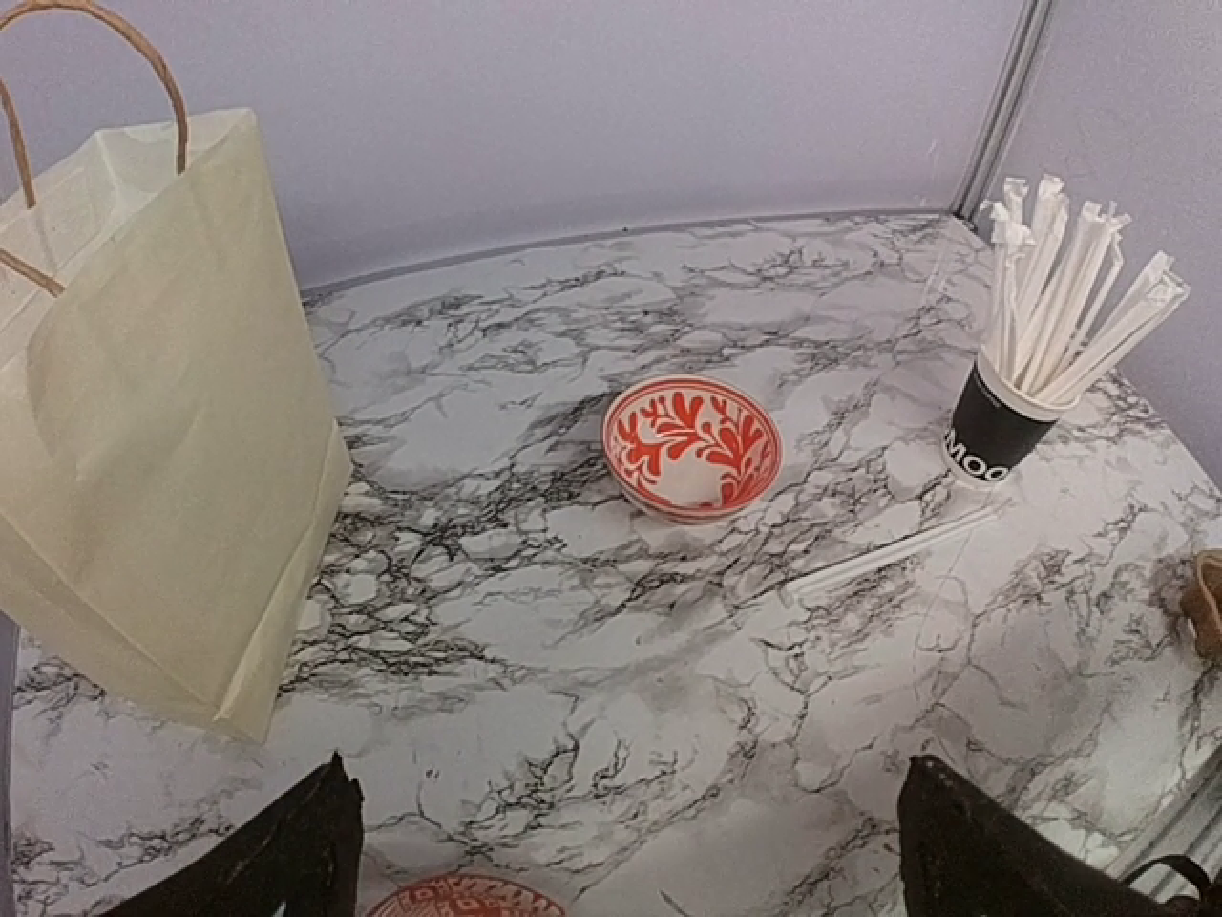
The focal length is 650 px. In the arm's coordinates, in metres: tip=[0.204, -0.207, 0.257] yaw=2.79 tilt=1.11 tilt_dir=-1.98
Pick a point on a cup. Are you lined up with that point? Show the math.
Cup: pixel (999, 425)
Spot straight below the gripper: (587, 877)
Offset right in the picture ≈ 0.291 m
Offset up in the picture ≈ 0.267 m
Picture right, in the arm's axes = (cos(yaw), sin(yaw)) = (cos(2.79), sin(2.79)) = (-0.939, 0.344)
Picture up, in the arm's axes = (-sin(yaw), cos(yaw)) = (-0.344, -0.939)
Move = offset right × picture right + offset up × picture up = 0.291 × (-0.939, 0.344) + 0.267 × (-0.344, -0.939) = (-0.365, -0.151) m
Target = tip + move = (0.204, -0.207) + (-0.365, -0.151) = (-0.161, -0.358) m
Length of the move = √((-0.365)² + (-0.151)²) = 0.395 m
Lined up (within 0.02 m)? 0.395 ≥ 0.02, so no
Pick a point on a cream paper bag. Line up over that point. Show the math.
Cream paper bag: pixel (176, 467)
Spot straight below the gripper: (587, 877)
Offset right in the picture ≈ -0.176 m
Offset up in the picture ≈ 0.124 m
Picture right, in the arm's axes = (cos(yaw), sin(yaw)) = (cos(2.79), sin(2.79)) = (-0.939, 0.344)
Picture up, in the arm's axes = (-sin(yaw), cos(yaw)) = (-0.344, -0.939)
Move = offset right × picture right + offset up × picture up = -0.176 × (-0.939, 0.344) + 0.124 × (-0.344, -0.939) = (0.123, -0.177) m
Target = tip + move = (0.204, -0.207) + (0.123, -0.177) = (0.327, -0.384) m
Length of the move = √(0.123² + (-0.177)²) = 0.216 m
Lined up before the move (within 0.02 m)? 0.216 ≥ 0.02, so no
